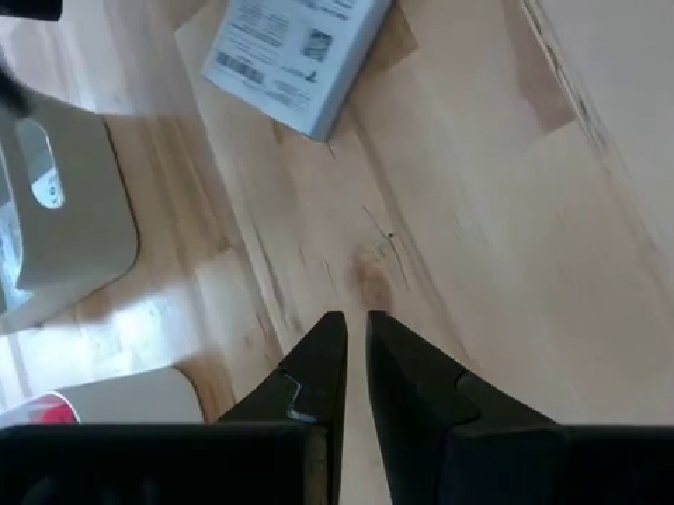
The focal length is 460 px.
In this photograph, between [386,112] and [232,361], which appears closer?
[386,112]

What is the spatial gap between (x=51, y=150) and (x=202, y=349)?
15.3cm

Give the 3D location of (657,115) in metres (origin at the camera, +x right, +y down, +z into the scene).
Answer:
(0.121, -0.052, 0.175)

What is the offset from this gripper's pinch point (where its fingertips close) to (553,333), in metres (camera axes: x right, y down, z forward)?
(0.085, 0.014, 0.084)

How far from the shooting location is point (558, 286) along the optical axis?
0.192 meters

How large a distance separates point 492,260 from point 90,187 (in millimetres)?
245

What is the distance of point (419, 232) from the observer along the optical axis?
21.9 centimetres

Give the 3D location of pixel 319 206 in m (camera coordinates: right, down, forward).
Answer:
(-0.010, -0.024, 0.244)

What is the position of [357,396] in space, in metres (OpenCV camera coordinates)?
(0.010, 0.076, 0.239)

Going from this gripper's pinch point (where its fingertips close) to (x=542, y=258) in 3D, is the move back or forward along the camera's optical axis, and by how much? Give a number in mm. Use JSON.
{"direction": "forward", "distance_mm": 85}

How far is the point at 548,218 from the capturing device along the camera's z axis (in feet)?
0.634

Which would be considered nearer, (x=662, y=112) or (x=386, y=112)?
(x=662, y=112)

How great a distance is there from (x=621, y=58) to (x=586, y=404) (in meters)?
0.139

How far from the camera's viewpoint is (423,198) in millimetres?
218

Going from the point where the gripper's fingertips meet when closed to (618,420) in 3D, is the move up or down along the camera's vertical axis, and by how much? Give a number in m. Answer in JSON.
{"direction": "down", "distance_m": 0.047}

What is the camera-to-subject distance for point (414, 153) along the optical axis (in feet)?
0.719

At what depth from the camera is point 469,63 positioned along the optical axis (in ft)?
0.677

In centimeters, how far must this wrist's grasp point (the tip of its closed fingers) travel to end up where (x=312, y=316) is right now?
14.1

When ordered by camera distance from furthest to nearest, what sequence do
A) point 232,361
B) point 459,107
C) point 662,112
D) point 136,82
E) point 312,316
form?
point 136,82, point 232,361, point 312,316, point 459,107, point 662,112

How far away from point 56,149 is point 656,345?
12.86 inches

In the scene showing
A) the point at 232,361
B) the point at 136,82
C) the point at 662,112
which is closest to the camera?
the point at 662,112

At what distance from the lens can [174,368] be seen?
298 millimetres

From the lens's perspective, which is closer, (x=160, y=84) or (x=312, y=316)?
(x=312, y=316)

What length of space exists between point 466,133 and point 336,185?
0.070 meters

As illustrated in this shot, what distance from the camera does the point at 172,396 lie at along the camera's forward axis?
27.1 cm

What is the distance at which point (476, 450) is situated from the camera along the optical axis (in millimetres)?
50

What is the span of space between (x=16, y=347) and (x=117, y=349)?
142 mm
